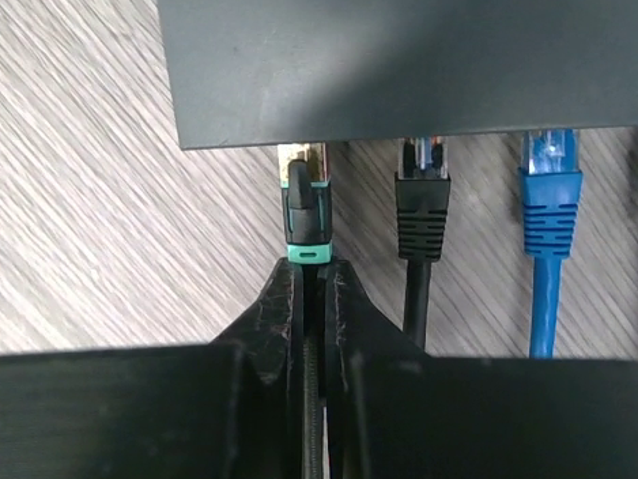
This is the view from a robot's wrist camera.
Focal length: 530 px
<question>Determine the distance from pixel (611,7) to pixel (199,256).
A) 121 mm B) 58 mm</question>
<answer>A) 121 mm</answer>
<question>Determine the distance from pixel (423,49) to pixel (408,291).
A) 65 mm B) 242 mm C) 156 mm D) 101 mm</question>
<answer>A) 65 mm</answer>
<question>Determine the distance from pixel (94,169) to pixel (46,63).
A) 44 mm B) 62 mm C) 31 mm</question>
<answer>C) 31 mm</answer>
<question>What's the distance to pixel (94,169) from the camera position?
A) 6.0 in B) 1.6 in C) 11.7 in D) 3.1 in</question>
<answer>A) 6.0 in</answer>
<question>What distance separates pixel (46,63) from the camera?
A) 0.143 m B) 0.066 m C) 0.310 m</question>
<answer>A) 0.143 m</answer>
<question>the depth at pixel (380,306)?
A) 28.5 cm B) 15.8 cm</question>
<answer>B) 15.8 cm</answer>
